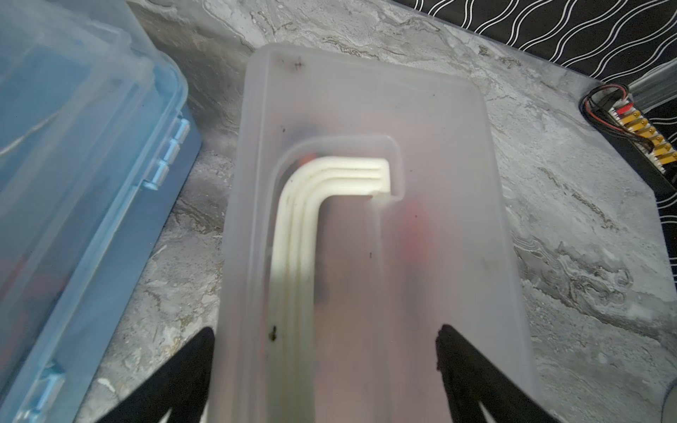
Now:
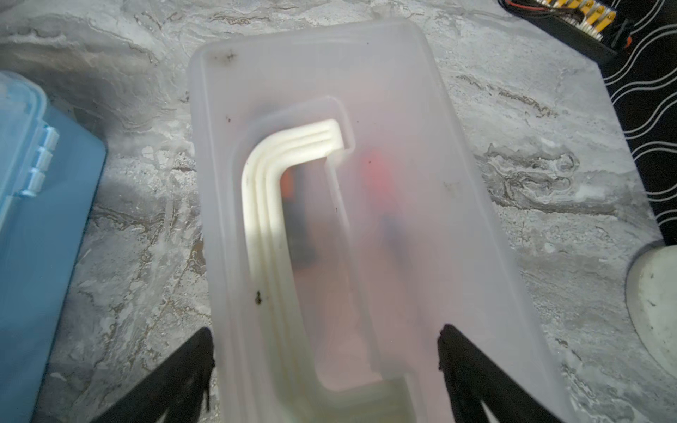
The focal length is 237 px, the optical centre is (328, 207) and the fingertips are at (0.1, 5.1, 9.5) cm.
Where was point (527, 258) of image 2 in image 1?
[583, 364]
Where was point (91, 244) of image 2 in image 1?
[168, 240]
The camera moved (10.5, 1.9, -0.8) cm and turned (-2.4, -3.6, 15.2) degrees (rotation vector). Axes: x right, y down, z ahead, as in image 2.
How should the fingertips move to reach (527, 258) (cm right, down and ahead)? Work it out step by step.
In image 1: (583, 364)
Lens distortion: small
Without the rotation = (583, 364) rotated by (2.4, 3.6, -15.2) degrees = (645, 284)
Parallax in x = 645 − 527 = 118 px
Pixels from centre = 645 − 328 = 317 px
Depth = (focal length × move right − pixels from centre × move ahead) ÷ parallax = (237 × 10.5 − 317 × (-0.8)) ÷ 118 = (2488.5 − (-253.6)) ÷ 118 = 2742.1 ÷ 118 = 23.2 cm
Right of the camera ≈ 19.5 cm
Down from the camera ≈ 4.7 cm
Offset = (right, down, depth) − fingertips = (19.5, 4.7, 23.2) − (0.1, 5.1, 9.5) = (19.4, -0.4, 13.7) cm
Between the fingers? no
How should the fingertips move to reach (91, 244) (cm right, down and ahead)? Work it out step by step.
In image 1: (168, 240)
Lens distortion: small
Without the rotation = (168, 240) rotated by (2.4, 3.6, -15.2) degrees = (202, 266)
Parallax in x = 202 − 91 = 111 px
Pixels from centre = 202 − 328 = -126 px
Depth = (focal length × move right − pixels from centre × move ahead) ÷ parallax = (237 × 10.5 − (-126) × (-0.8)) ÷ 111 = (2488.5 − 100.8) ÷ 111 = 2387.7 ÷ 111 = 21.5 cm
Right of the camera ≈ -21.5 cm
Down from the camera ≈ 3.1 cm
Offset = (right, down, depth) − fingertips = (-21.5, 3.1, 21.5) − (0.1, 5.1, 9.5) = (-21.6, -2.0, 12.0) cm
Between the fingers? no
